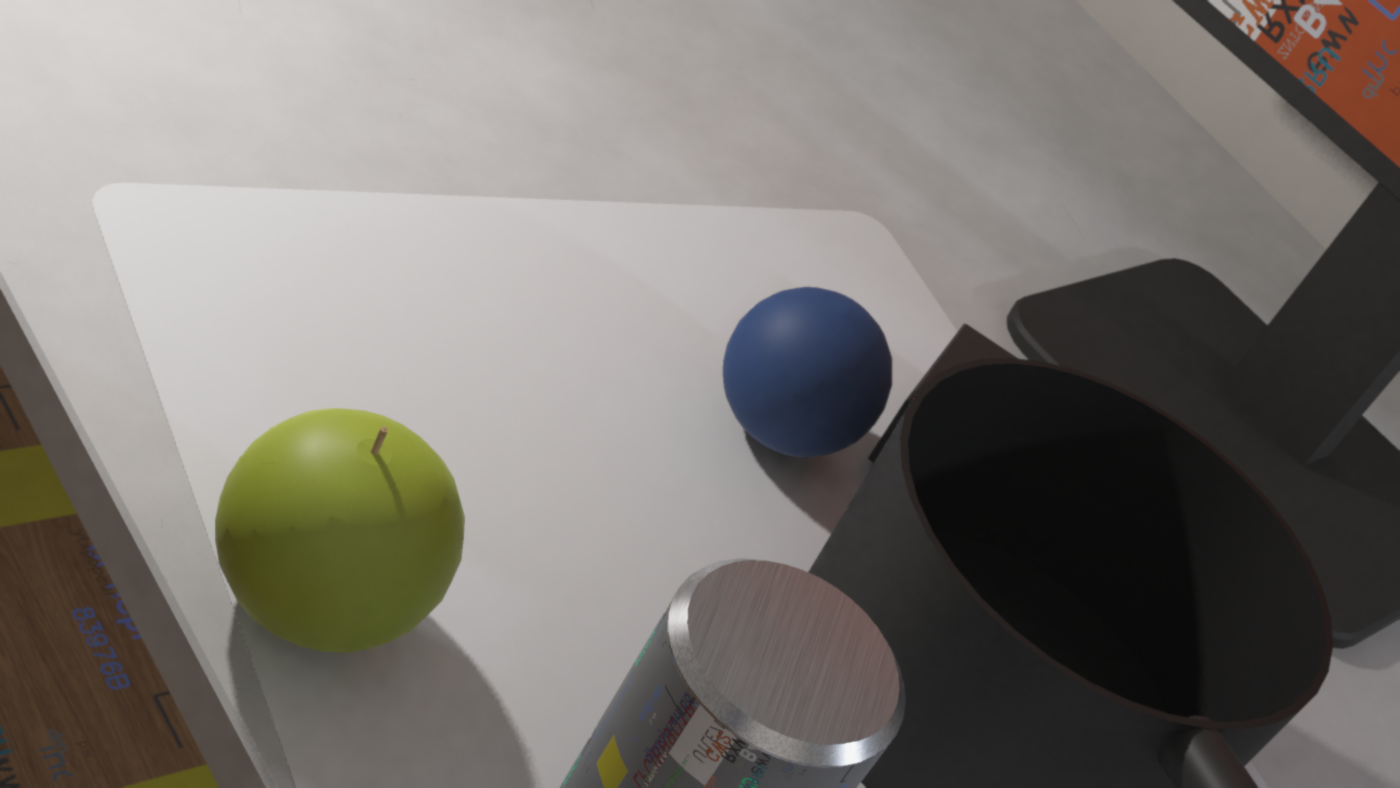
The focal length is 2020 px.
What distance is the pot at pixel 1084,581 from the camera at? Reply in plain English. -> It's about 0.815 meters away.
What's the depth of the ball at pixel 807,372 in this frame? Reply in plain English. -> The depth is 0.770 meters.
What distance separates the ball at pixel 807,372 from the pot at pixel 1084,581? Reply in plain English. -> Somewhere around 0.148 meters.
